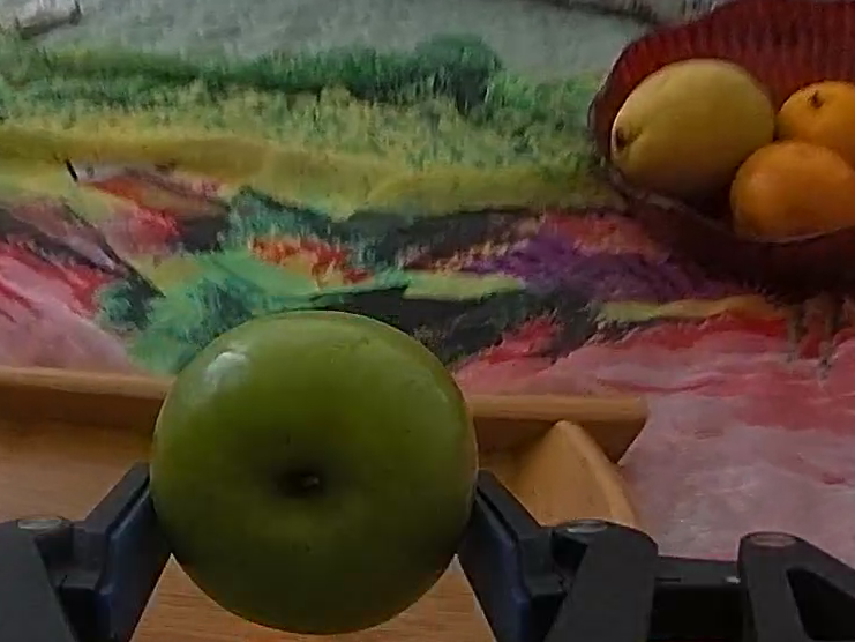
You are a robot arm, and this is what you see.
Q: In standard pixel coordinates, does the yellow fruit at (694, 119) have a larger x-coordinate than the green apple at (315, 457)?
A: yes
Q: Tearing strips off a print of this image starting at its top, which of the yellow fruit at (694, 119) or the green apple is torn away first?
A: the yellow fruit
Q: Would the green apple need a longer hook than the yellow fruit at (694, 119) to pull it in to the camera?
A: no
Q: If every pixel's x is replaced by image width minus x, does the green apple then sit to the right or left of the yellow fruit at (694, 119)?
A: right
